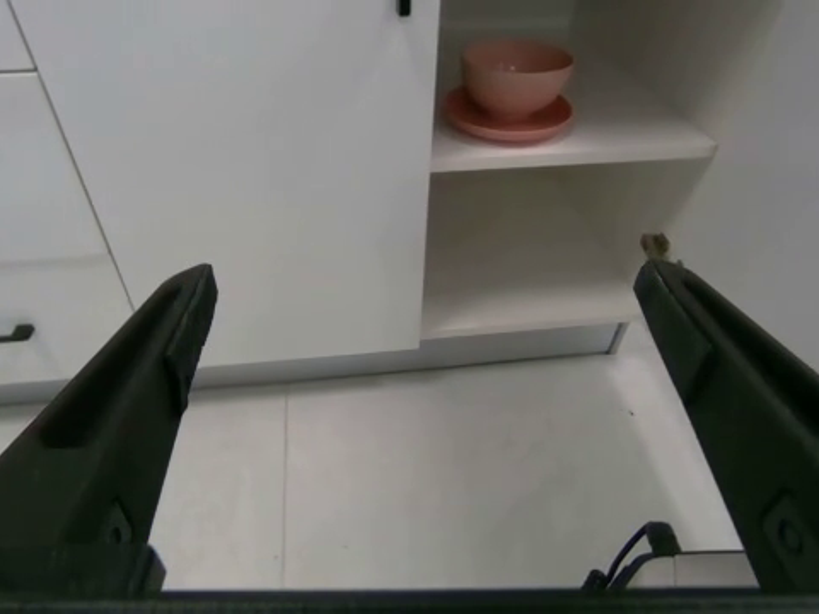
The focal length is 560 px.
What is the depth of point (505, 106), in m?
0.70
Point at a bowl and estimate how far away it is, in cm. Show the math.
Location: (522, 77)
Endpoints: (463, 80), (567, 80)
Apparent span = 567 - 463 = 104 px
True span ≈ 12.9 cm
Distance = focal length × true span / apparent span = 560 × 12.9 / 104 = 69.5 cm
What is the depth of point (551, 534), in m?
0.74
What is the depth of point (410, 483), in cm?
79.3
